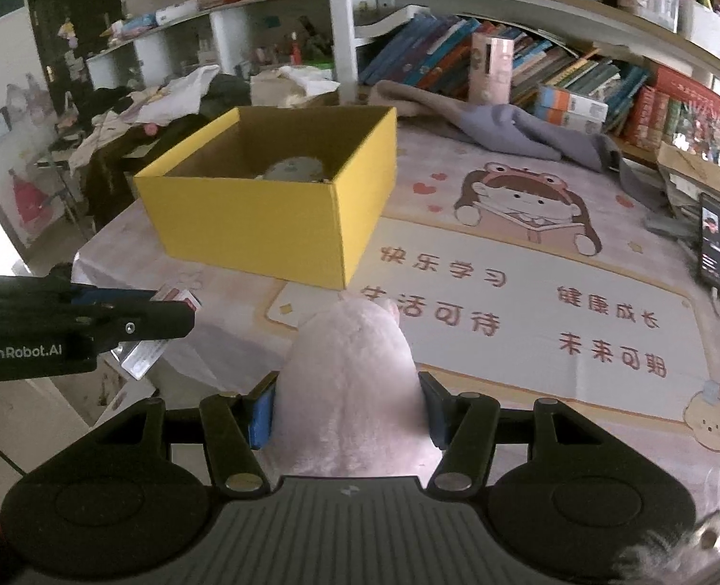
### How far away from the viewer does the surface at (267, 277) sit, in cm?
37.4 cm

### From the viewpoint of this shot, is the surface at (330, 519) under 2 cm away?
no

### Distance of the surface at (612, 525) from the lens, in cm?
3.8 cm

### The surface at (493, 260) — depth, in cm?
38.1 cm

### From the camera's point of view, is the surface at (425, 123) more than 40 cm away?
yes

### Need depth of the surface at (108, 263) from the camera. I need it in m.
0.414 m

